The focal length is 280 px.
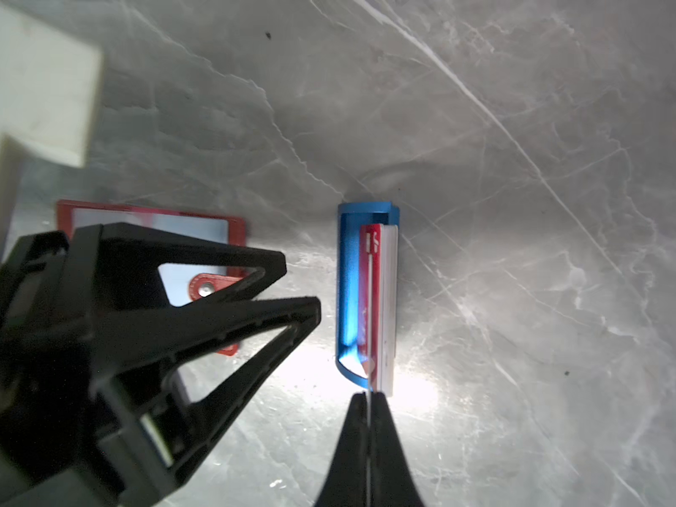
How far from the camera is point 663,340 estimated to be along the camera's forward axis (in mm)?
161

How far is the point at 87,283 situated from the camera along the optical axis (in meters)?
0.103

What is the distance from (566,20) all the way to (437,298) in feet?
0.603

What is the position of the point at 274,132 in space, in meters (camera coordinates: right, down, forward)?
(-0.046, -0.086, 0.217)

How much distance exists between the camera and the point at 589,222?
166 millimetres

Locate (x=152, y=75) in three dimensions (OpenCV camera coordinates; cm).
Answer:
(-14.9, -13.6, 24.3)

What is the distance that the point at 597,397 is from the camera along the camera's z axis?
0.571 ft

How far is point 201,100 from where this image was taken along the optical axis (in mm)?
232

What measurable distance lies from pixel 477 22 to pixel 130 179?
0.947ft

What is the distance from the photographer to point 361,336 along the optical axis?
18.7cm

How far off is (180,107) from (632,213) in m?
0.331

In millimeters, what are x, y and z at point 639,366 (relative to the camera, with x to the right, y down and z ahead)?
(195, 69, 166)

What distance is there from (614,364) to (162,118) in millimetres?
372

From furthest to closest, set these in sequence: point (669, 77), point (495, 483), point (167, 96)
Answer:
point (167, 96) > point (495, 483) > point (669, 77)

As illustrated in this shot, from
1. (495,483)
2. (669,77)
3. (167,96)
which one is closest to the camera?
(669,77)

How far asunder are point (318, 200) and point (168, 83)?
154 millimetres

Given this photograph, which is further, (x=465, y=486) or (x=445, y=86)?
(x=465, y=486)

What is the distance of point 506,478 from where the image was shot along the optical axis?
0.195 m

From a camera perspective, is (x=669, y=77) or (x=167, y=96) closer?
(x=669, y=77)

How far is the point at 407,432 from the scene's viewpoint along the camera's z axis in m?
0.212

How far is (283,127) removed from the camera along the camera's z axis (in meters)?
0.215

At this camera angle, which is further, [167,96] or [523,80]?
[167,96]

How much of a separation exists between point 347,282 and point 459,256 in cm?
7.9
